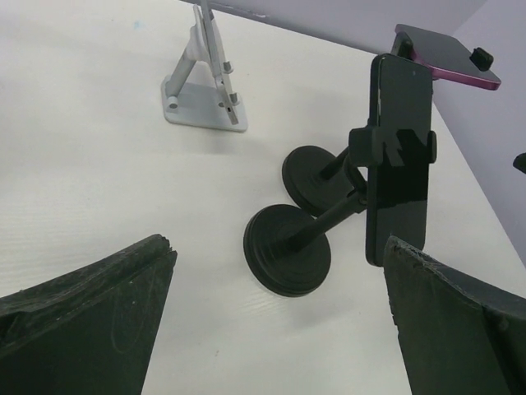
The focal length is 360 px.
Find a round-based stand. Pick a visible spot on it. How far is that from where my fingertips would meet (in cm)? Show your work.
Where the fingertips would meet: at (276, 241), depth ≈ 14.9 cm
Round-based stand: at (291, 271), depth ≈ 40.1 cm
Ahead = object depth - fingertip depth = 40.1 - 14.9 = 25.2 cm
Right of the fingertips ≈ 0.9 cm
Down from the fingertips ≈ 6.1 cm
Straight-line distance = √(ahead² + right² + down²) = √(25.2² + 0.9² + 6.1²) = 25.9 cm
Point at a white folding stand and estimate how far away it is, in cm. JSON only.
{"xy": [201, 106], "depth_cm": 45.3}
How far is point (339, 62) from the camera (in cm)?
69.8
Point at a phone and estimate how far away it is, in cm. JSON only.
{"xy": [399, 77], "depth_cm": 26.3}
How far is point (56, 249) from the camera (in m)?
0.304
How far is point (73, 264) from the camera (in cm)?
30.6
